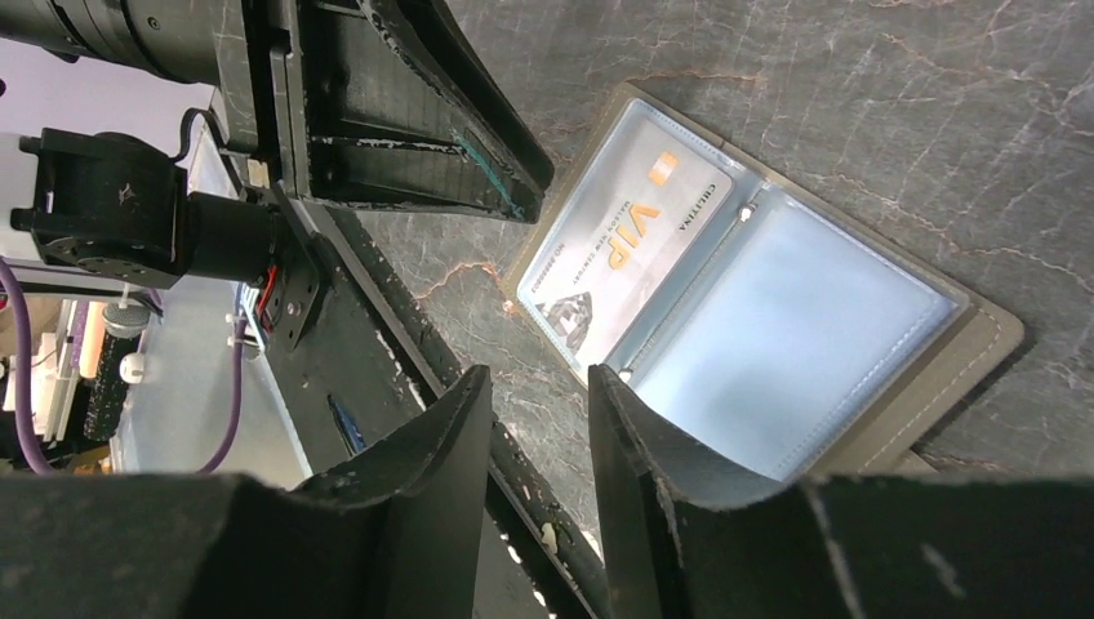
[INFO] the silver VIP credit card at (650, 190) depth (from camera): 19.9 cm
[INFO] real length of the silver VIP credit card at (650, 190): 9.2 cm
